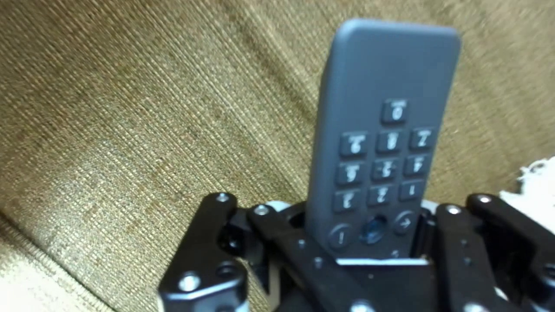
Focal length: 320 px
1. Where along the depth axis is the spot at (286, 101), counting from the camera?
9.3 inches
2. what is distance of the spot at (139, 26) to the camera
8.4 inches
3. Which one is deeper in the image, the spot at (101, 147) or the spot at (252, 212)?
The spot at (101, 147)
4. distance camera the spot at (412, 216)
4.9 inches
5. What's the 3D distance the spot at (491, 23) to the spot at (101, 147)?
12.0 inches
